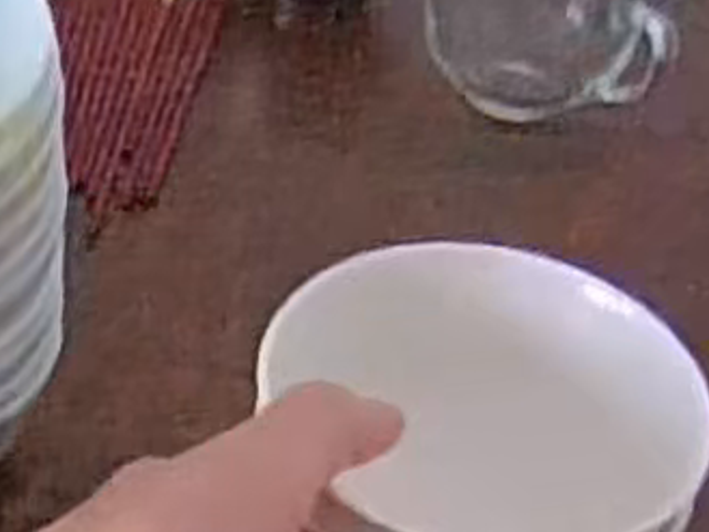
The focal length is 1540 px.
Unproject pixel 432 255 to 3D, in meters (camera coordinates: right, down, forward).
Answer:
(0.020, -0.003, 0.400)

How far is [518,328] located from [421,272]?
0.095ft

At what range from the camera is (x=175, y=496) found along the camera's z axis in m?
0.305

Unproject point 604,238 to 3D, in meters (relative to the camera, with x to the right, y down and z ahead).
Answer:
(0.118, -0.013, 0.754)

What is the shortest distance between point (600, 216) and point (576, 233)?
19mm

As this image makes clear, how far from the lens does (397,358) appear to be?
14.99 inches

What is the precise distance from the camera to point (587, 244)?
0.750 meters

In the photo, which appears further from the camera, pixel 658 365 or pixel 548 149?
pixel 548 149

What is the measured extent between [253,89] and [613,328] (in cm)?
45.8

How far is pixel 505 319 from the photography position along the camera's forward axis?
1.273 ft

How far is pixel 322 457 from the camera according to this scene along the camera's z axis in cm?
33.7

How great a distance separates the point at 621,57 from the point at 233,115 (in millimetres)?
203

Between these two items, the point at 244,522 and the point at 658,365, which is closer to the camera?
the point at 244,522

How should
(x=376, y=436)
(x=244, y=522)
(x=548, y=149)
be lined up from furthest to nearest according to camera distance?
(x=548, y=149) > (x=376, y=436) > (x=244, y=522)

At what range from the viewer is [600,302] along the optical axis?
0.392 metres

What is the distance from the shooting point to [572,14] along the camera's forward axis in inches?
29.84

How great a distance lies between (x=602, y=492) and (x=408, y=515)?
0.149 feet

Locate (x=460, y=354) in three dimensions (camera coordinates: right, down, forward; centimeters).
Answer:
(2.5, 2.2, 38.1)

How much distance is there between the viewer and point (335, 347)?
0.382 meters

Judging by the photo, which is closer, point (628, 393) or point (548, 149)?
point (628, 393)

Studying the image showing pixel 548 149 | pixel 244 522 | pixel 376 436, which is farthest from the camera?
pixel 548 149

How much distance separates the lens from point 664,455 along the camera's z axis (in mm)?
363

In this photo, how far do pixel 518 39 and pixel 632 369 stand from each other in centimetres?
41.1
